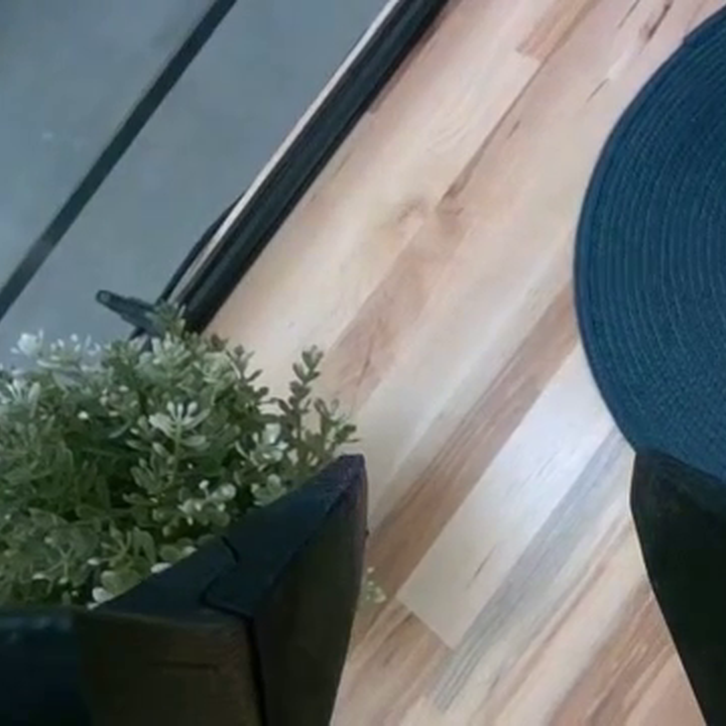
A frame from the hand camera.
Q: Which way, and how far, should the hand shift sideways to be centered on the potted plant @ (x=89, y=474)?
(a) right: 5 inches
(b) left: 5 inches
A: b
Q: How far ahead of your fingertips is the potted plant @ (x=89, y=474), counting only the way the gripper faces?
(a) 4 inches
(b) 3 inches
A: a
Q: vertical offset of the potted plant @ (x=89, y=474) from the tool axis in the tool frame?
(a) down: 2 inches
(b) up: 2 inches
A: a
